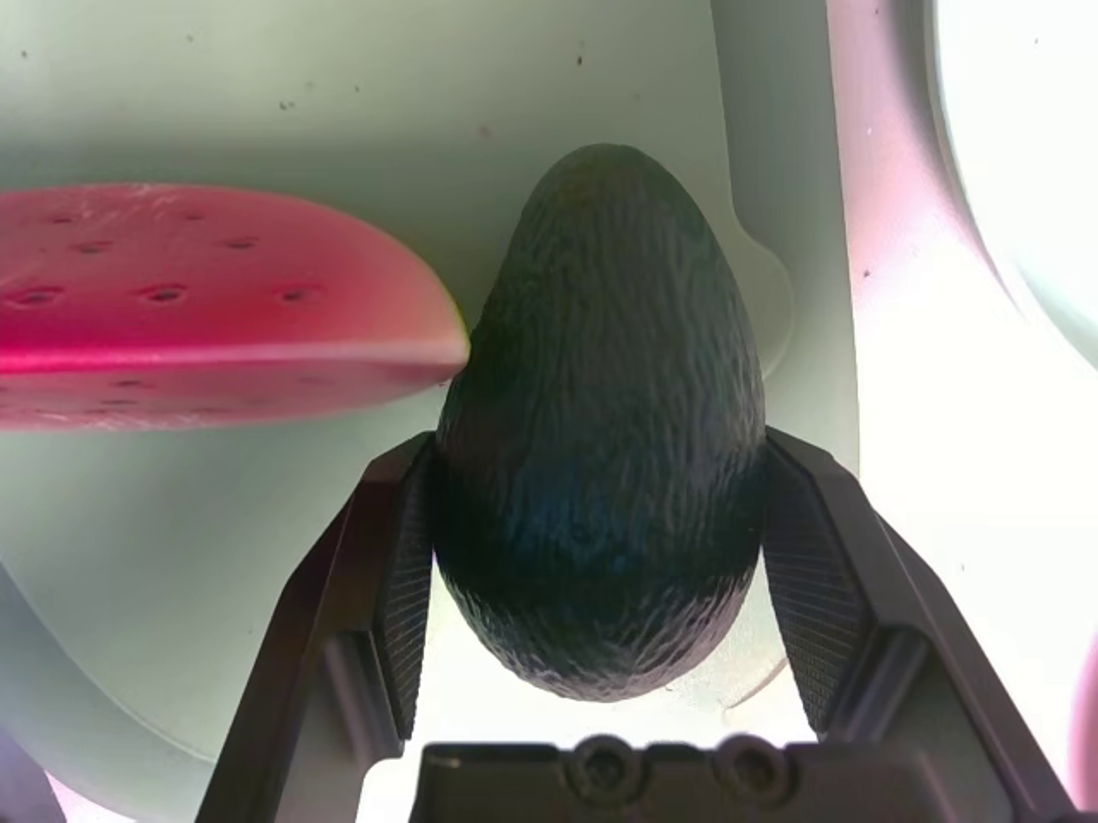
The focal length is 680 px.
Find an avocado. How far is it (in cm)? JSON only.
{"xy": [601, 438], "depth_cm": 10.1}
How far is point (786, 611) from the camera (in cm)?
11.6
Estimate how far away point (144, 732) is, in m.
0.17
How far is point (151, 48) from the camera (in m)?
0.13
